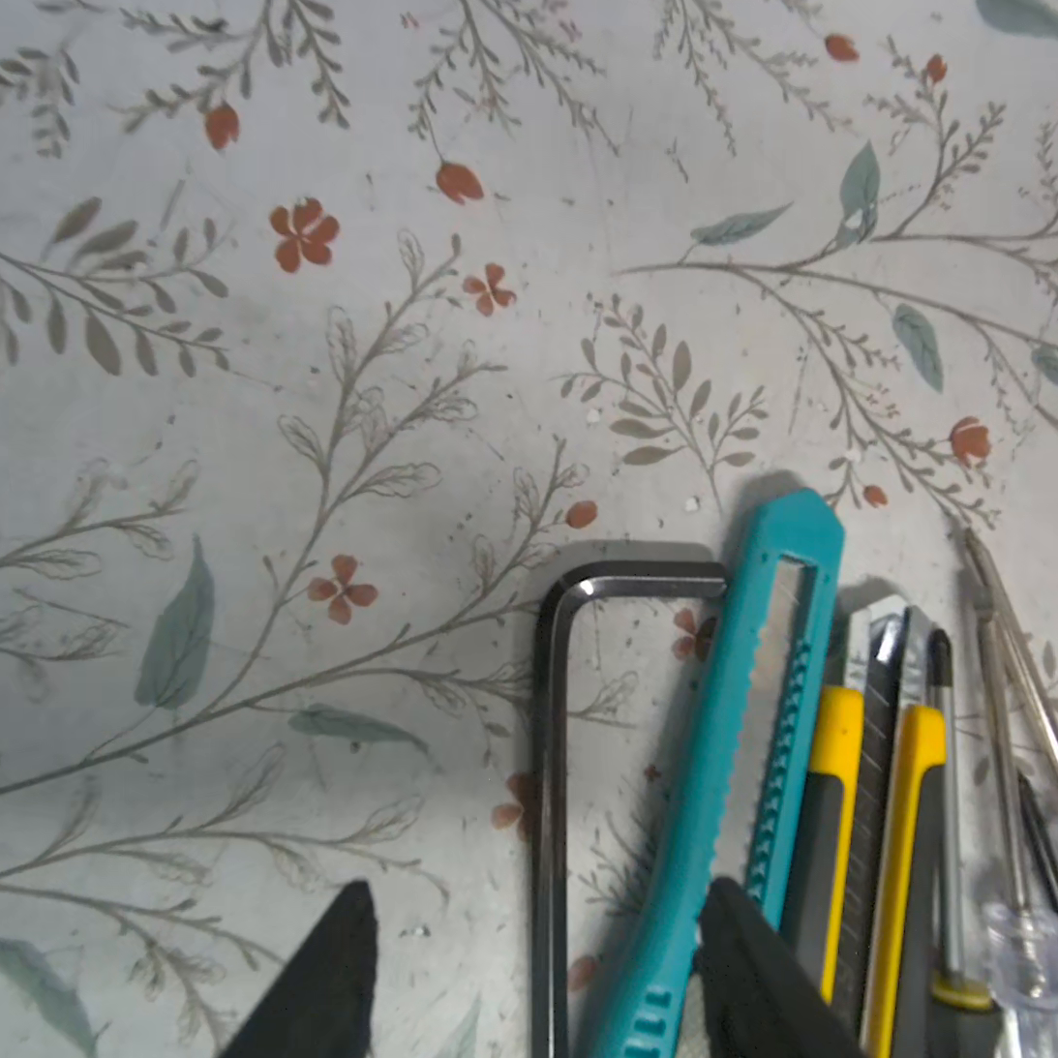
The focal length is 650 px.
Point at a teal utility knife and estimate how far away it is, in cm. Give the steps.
Position in the image: (751, 732)
Edge pixels: (672, 801), (794, 838)
Span in pixels = √((794 - 672)² + (838 - 801)²) = 127 px
Real span ≈ 2.8 cm
Distance from the camera = focal length × real span / span in pixels = 650 × 2.8 / 127 = 14.3 cm
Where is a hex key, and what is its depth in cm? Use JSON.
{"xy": [609, 579], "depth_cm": 14.9}
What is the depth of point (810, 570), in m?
0.154
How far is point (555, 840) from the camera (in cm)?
14.5
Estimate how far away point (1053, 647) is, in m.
0.167
